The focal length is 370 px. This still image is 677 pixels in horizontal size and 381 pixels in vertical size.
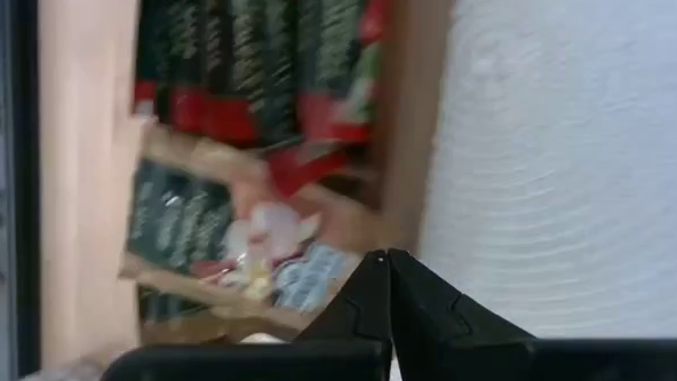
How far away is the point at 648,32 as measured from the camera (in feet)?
0.371

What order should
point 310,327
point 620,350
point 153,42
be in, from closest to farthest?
point 620,350 < point 310,327 < point 153,42

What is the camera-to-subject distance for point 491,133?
5.49 inches

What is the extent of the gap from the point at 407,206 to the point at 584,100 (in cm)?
7.4

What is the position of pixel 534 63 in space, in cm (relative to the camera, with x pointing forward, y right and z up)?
(13.0, 7.0, 4.5)

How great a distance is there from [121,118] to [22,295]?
22.9 centimetres

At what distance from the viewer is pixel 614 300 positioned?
0.123 meters

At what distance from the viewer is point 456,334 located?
59 mm

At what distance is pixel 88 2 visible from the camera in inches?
10.73

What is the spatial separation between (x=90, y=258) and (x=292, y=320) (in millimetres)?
260

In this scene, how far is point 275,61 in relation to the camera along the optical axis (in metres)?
0.117

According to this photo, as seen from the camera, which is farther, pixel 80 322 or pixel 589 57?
pixel 80 322

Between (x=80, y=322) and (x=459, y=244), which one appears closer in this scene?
(x=459, y=244)

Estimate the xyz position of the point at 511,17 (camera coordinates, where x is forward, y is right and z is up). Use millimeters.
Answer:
(133, 63, 63)

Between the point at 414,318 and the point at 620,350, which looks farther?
the point at 414,318

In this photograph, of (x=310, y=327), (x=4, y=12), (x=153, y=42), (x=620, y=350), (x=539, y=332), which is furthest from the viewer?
(x=4, y=12)

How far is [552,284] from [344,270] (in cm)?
7.7

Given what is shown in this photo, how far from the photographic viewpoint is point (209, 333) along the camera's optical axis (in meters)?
0.127

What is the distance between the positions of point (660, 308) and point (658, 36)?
8.7cm

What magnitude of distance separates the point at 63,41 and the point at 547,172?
0.352 m

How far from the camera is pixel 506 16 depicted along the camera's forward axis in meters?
0.134

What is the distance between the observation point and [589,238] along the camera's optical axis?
0.412ft

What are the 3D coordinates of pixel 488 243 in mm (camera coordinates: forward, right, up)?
(143, 59, -21)
